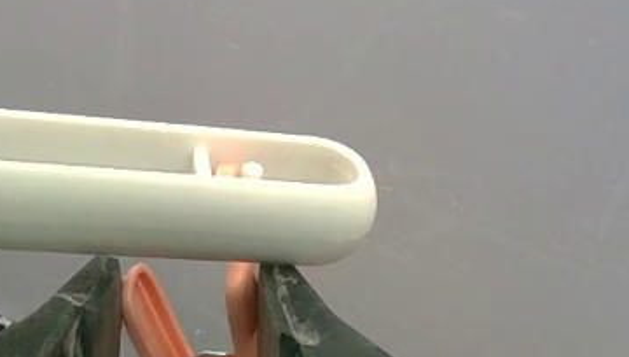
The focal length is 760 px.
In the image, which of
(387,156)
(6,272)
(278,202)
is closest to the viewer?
(278,202)

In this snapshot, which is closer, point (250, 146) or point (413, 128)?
point (250, 146)

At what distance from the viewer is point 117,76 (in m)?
0.52

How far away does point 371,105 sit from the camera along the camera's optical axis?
459 mm

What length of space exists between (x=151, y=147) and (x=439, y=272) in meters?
0.38

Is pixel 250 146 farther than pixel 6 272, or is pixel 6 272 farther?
pixel 6 272

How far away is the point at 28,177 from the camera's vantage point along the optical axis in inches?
4.67

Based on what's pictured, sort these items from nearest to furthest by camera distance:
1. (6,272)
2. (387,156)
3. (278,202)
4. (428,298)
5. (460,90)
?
1. (278,202)
2. (460,90)
3. (387,156)
4. (428,298)
5. (6,272)

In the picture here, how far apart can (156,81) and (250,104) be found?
0.232 ft

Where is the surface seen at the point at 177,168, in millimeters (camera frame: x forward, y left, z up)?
(137, 25, 2)

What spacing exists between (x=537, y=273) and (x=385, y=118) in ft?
0.43

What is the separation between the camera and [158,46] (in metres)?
0.49

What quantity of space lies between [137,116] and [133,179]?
415 mm

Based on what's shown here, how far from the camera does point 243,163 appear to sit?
0.14 metres

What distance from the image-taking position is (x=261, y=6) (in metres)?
0.45

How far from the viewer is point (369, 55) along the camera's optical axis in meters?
0.44

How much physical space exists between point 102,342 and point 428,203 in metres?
0.39

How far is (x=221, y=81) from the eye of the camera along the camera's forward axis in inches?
19.23

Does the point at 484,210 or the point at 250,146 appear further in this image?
the point at 484,210

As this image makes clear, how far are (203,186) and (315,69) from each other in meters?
0.34

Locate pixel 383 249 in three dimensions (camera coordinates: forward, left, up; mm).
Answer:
(502, -43, -46)

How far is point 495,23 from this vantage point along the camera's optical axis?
411 millimetres

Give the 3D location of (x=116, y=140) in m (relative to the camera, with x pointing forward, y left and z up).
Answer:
(0.133, 0.036, 0.007)
